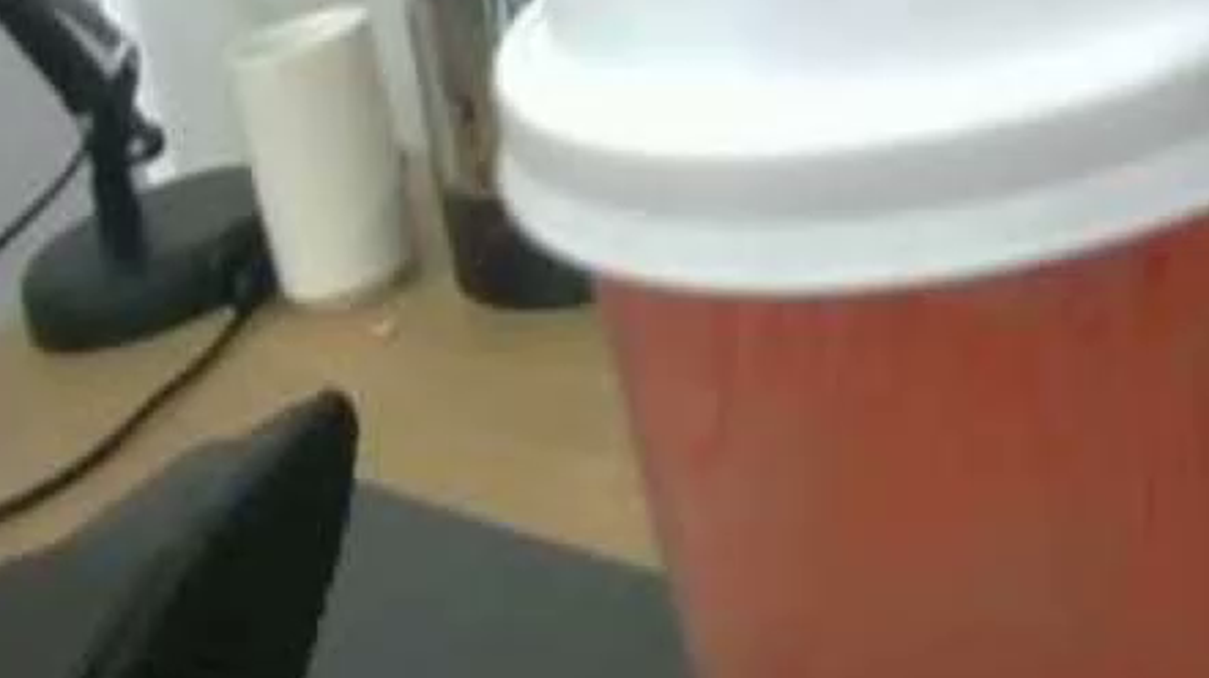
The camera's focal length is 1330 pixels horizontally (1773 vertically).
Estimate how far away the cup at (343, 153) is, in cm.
61.1
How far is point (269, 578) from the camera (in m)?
0.104
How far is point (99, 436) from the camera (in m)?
0.587
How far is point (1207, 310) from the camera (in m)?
0.100
